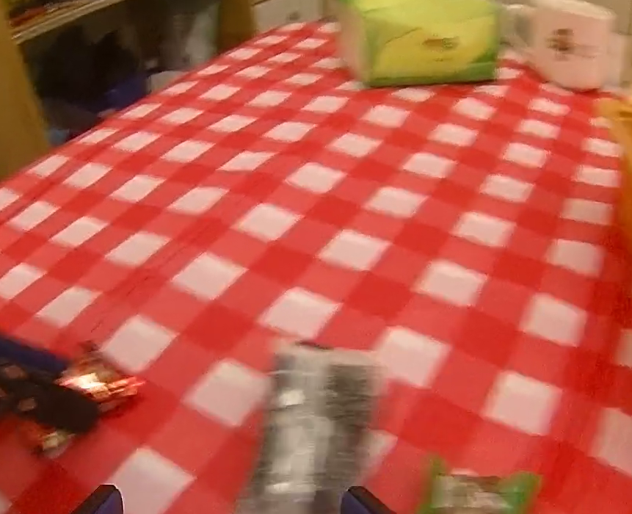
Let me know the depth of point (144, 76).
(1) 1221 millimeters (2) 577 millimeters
(1)
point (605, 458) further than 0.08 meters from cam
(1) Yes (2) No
(1)
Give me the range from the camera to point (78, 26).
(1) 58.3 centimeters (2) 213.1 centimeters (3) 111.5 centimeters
(3)
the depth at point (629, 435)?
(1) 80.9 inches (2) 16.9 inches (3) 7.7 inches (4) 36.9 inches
(3)
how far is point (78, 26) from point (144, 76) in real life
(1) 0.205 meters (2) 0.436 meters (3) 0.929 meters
(1)
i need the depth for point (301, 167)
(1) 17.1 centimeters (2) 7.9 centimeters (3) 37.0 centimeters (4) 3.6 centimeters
(3)
